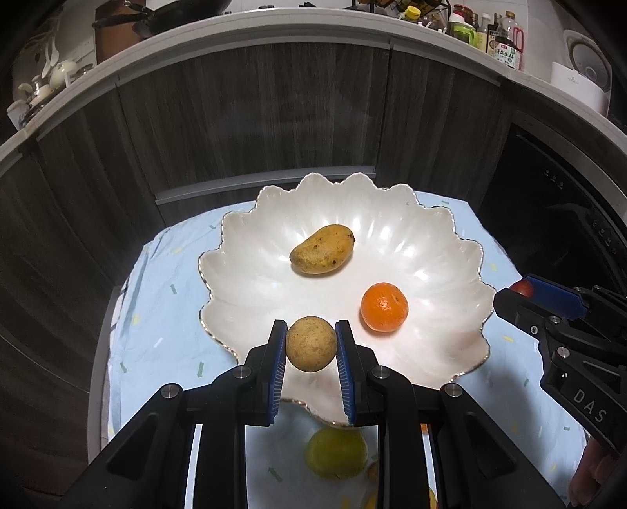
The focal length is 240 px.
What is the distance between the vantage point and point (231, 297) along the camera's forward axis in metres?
0.214

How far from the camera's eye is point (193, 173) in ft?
1.617

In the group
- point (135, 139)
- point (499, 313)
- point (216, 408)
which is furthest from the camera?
point (135, 139)

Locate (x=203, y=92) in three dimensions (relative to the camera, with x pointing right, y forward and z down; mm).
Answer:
(-215, 355, -349)

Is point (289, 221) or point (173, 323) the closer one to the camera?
point (173, 323)

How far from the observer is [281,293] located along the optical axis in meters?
0.255

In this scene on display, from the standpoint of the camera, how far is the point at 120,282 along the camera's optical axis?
71.5 centimetres

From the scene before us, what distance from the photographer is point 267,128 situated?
1.475ft

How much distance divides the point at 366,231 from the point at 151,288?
0.286 m

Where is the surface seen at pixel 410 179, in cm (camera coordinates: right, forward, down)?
(27.7, 59.7, -24.3)

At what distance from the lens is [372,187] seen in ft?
0.967

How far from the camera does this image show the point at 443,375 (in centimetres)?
15.9

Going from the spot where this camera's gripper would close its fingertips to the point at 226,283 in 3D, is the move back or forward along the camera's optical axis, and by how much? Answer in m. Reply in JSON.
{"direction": "forward", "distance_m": 0.087}

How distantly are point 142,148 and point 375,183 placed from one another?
0.596m

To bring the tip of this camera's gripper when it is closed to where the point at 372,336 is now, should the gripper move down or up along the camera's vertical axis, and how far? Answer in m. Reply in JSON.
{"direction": "down", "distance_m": 0.034}

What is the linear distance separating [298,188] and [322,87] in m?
0.290

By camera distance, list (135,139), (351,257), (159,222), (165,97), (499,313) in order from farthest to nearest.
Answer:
(159,222), (135,139), (165,97), (351,257), (499,313)

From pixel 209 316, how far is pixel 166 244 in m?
0.200

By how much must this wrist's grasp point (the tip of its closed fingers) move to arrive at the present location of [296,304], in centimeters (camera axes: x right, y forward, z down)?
(-1.5, 11.8, 0.4)

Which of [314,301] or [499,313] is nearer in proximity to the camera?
[499,313]

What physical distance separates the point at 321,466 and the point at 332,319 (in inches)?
5.57

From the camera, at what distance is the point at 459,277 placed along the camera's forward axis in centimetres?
22.7

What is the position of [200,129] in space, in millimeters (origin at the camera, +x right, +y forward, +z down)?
(-235, 416, -294)

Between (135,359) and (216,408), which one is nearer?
(216,408)

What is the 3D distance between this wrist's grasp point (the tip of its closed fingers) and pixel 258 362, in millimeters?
52

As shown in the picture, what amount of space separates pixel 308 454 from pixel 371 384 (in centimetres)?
11.8

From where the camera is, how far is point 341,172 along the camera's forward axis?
55.8 cm
